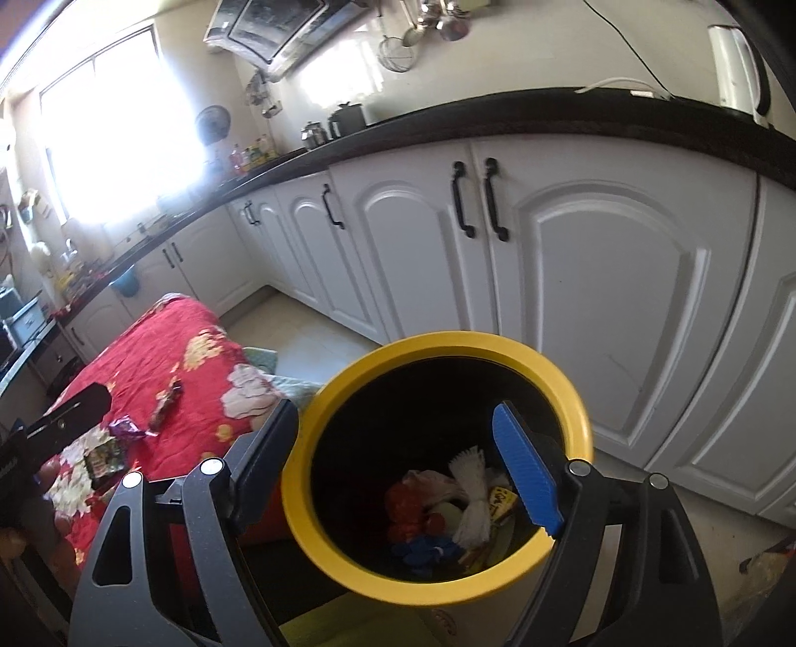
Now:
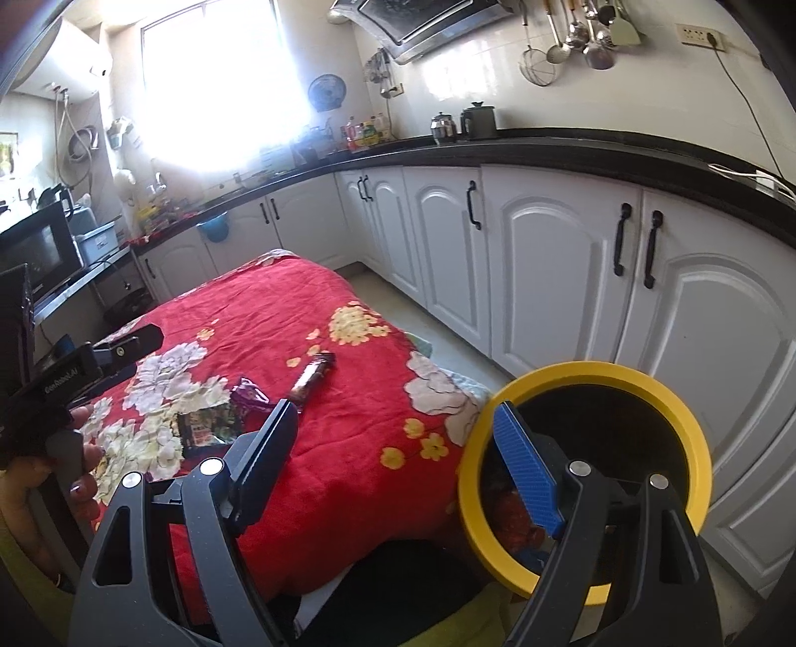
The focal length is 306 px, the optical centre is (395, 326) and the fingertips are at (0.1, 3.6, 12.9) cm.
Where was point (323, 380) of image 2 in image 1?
[174, 404]
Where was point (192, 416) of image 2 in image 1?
[91, 454]
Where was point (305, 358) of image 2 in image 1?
[167, 389]
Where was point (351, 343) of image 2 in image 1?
[194, 368]
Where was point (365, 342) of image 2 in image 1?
[201, 364]
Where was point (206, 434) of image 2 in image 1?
[103, 467]
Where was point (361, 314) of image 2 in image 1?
[205, 340]
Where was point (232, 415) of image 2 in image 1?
[117, 448]
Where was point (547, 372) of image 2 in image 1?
[374, 356]
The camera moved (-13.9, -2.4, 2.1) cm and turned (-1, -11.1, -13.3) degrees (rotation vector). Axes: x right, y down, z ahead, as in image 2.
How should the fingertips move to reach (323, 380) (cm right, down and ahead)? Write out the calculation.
In image 1: (174, 404)
Lens distortion: too large to triangulate
Estimated depth ~ 30.7 cm
Right of the camera ~ -7.5 cm
Down from the camera ~ 5.6 cm
From the fingertips = (right, down, depth) - fingertips = (-7.5, 5.6, 30.7) - (0.1, 3.6, 12.9) = (-7.6, 2.0, 17.8) cm
Is that point where the fingertips would close? no
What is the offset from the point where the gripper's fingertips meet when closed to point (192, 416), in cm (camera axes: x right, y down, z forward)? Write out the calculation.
In image 1: (91, 454)
Lens distortion: too large to triangulate
Estimated depth ~ 24.7 cm
Right of the camera ~ -20.3 cm
Down from the camera ~ 9.0 cm
From the fingertips = (right, down, depth) - fingertips = (-20.3, 9.0, 24.7) - (0.1, 3.6, 12.9) = (-20.4, 5.4, 11.8) cm
Is that point where the fingertips would close? no
